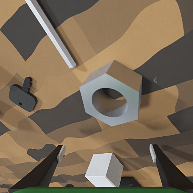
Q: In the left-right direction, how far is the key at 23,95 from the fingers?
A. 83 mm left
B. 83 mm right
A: A
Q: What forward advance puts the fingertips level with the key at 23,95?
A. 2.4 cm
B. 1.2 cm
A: A
